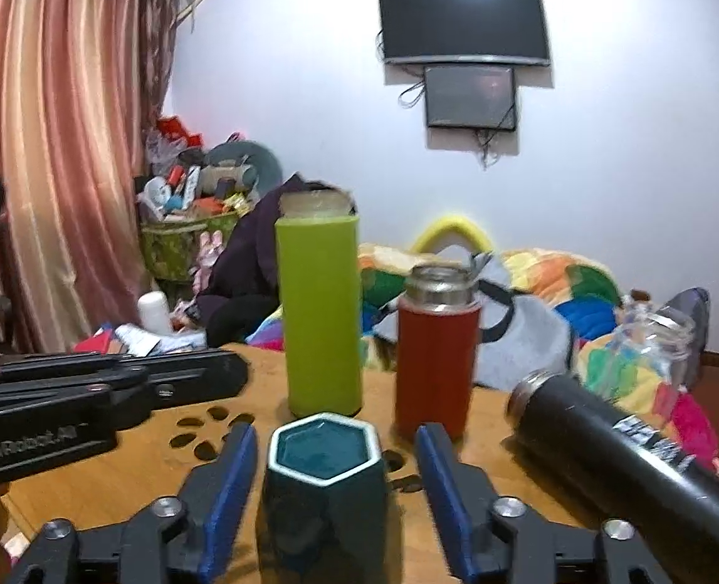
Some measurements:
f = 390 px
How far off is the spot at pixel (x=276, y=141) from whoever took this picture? 194.6 centimetres
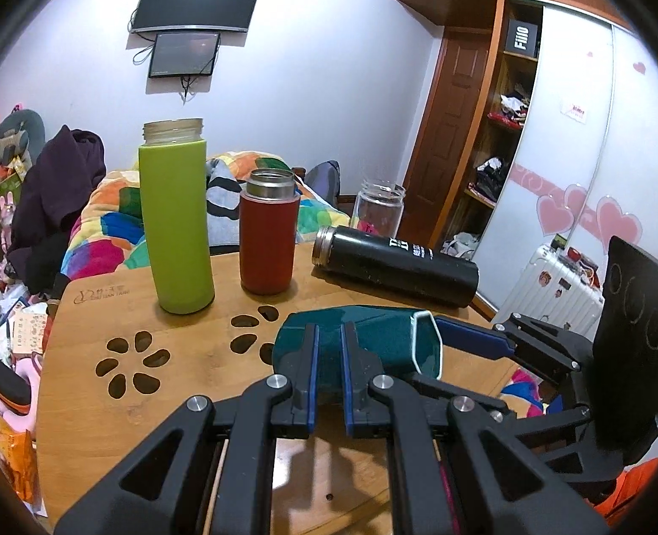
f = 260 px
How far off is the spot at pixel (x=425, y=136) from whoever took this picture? 217.0 centimetres
